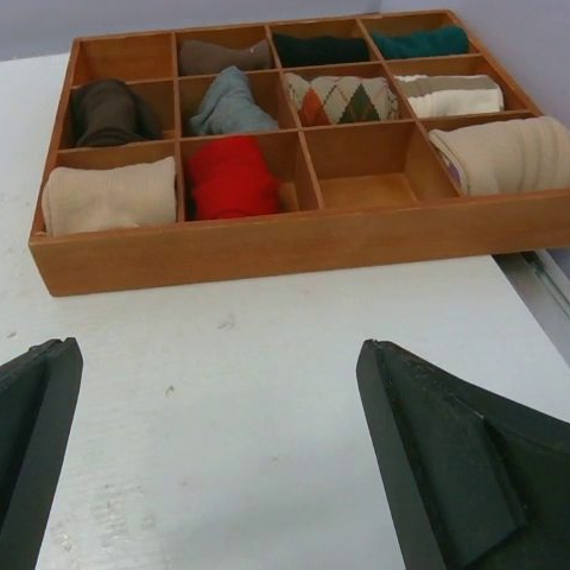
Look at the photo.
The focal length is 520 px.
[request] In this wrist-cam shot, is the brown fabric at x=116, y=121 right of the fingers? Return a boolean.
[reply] false
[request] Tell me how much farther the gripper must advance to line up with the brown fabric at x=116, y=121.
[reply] 24.8 centimetres along the approach axis.
